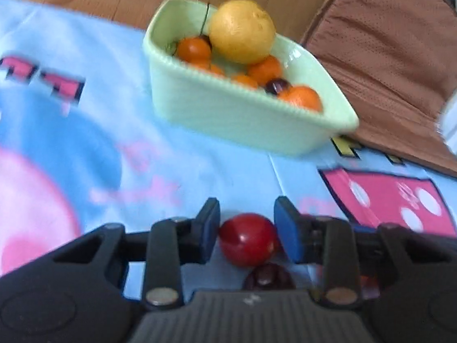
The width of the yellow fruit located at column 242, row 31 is 6.8 centimetres.
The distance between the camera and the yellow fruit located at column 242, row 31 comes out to 27.2 centimetres.
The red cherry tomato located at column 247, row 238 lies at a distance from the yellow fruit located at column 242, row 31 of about 19.7 centimetres.
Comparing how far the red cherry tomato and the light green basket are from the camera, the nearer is the red cherry tomato.
